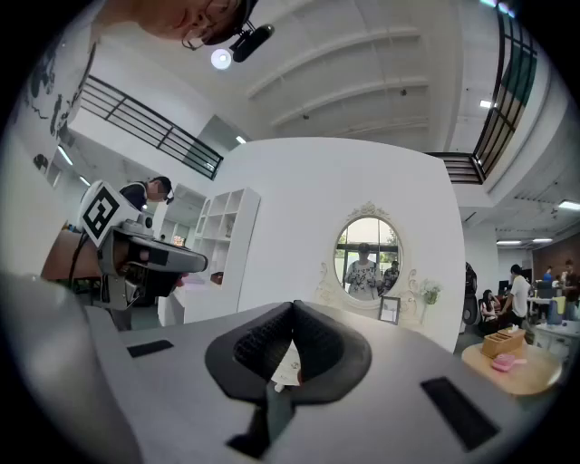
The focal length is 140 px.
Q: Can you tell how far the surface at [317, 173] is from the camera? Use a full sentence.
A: In this image, the depth of the surface at [317, 173] is roughly 137 cm.
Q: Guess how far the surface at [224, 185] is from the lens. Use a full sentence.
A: The photo places the surface at [224, 185] at a depth of 267 cm.
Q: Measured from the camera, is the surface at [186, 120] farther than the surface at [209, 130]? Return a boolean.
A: false
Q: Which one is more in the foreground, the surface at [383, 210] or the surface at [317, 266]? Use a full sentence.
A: Comparing how far the surface at [383, 210] and the surface at [317, 266] are from the camera, the nearer is the surface at [383, 210].
